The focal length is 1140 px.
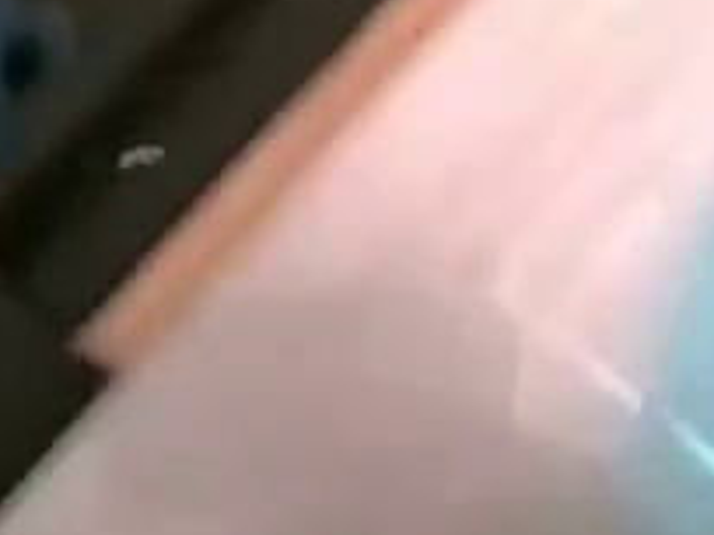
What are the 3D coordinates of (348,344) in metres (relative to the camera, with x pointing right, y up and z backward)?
(0.000, -0.008, -0.119)

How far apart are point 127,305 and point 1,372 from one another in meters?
0.013

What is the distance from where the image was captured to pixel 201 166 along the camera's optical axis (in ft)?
0.410

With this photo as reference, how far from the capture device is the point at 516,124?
0.401ft

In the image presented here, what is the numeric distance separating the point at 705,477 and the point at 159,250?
61 mm

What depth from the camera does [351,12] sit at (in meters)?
0.128

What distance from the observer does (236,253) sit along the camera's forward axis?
0.396ft

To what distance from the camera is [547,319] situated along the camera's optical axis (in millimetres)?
119

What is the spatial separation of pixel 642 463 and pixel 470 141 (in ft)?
0.126

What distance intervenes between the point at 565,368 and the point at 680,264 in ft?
0.056

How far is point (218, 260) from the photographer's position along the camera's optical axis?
4.74 inches

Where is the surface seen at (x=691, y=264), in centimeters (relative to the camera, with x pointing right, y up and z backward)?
(3.6, 0.1, -11.9)

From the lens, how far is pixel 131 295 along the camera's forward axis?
12.0 centimetres

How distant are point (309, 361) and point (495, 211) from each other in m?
0.025

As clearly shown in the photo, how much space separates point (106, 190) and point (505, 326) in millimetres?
42

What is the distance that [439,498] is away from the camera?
11.6cm

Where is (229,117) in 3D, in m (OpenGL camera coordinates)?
(-0.012, 0.015, -0.126)

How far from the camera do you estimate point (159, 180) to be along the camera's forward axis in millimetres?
124
